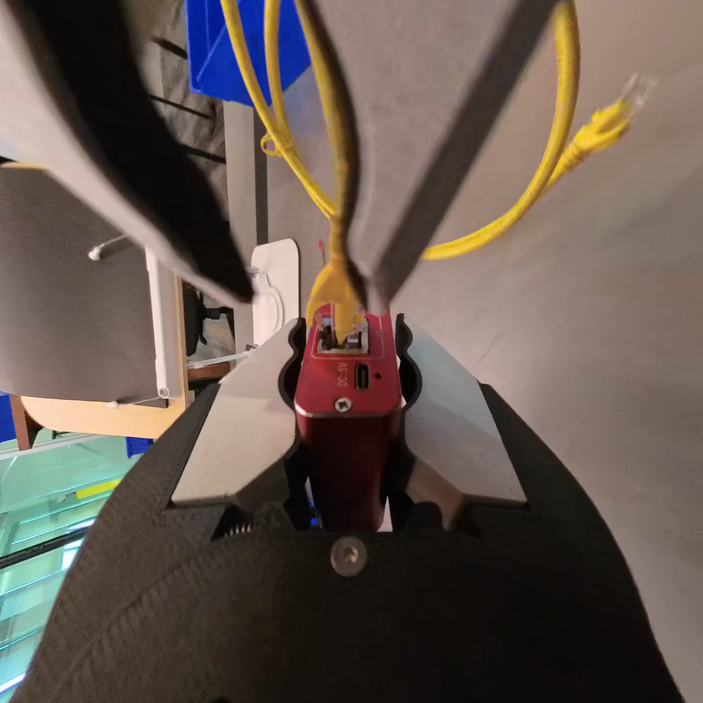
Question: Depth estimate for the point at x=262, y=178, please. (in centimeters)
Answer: The camera is 48.9cm from the point at x=262, y=178.

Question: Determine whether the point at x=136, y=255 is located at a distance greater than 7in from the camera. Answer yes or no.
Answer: Yes

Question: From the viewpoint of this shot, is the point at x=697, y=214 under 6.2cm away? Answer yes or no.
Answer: No

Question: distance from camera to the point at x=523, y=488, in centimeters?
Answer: Depth: 6.3cm.

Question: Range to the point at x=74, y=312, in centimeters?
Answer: Its depth is about 37.5cm.

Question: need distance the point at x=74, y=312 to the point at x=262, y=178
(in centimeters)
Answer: Around 33.3cm, point to point.

